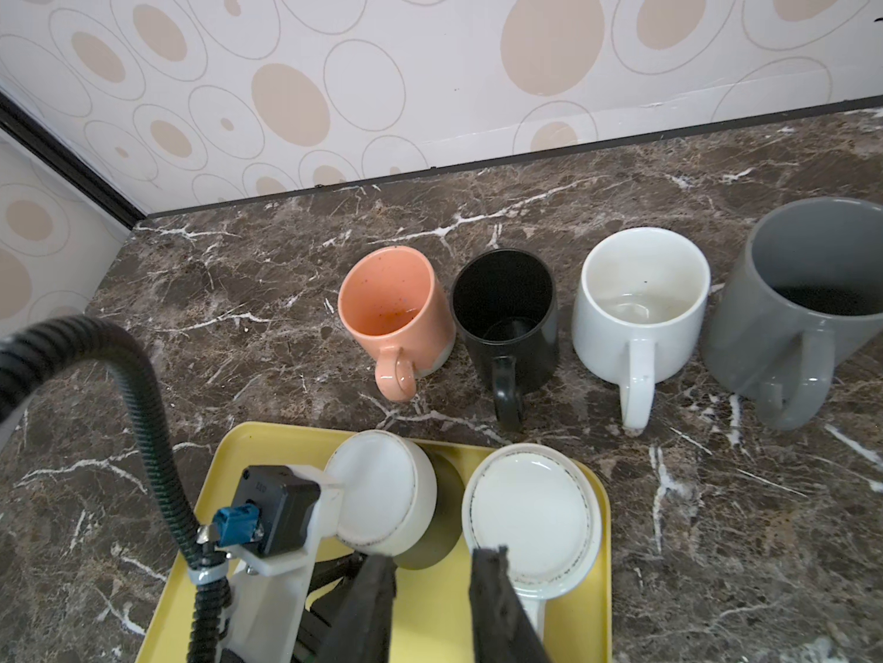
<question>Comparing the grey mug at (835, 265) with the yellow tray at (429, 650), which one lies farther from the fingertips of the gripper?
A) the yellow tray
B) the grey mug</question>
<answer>B)</answer>
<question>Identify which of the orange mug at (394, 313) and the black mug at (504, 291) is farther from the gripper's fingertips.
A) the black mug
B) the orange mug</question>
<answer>B)</answer>
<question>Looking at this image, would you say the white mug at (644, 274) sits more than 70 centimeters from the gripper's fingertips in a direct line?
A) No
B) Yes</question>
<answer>A)</answer>
